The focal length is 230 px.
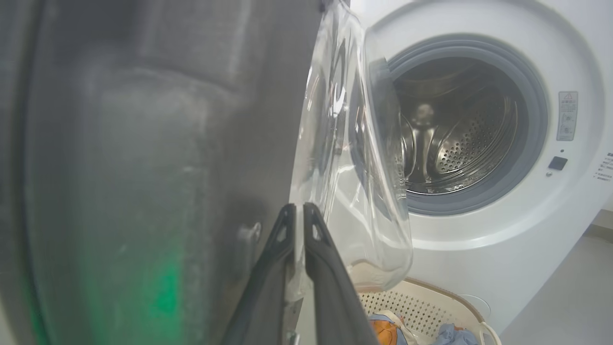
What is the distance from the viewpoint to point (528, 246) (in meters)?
0.456

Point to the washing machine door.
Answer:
(158, 158)

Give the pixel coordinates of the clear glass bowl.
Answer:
[359, 168]

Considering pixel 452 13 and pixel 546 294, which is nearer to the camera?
pixel 452 13

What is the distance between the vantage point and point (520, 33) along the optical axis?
34.7 centimetres

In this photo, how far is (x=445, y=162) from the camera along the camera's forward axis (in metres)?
0.486

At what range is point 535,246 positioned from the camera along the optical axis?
45.1 cm

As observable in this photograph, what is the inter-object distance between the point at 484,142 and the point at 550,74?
0.138 metres

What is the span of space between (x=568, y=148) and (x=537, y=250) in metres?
0.204

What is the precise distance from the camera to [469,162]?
0.462m

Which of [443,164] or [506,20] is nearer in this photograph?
[506,20]

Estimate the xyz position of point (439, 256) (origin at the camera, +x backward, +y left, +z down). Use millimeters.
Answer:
(-527, -298, 157)

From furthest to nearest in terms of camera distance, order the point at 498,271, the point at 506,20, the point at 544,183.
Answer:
the point at 498,271 → the point at 544,183 → the point at 506,20

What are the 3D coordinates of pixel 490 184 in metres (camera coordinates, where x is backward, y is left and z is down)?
(-0.453, -0.358, -0.005)

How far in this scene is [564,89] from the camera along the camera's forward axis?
35.8 cm

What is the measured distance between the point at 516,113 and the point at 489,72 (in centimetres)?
8.3

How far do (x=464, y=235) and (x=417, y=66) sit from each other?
365 mm

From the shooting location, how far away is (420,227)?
1.762ft

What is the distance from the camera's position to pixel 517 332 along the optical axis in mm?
578
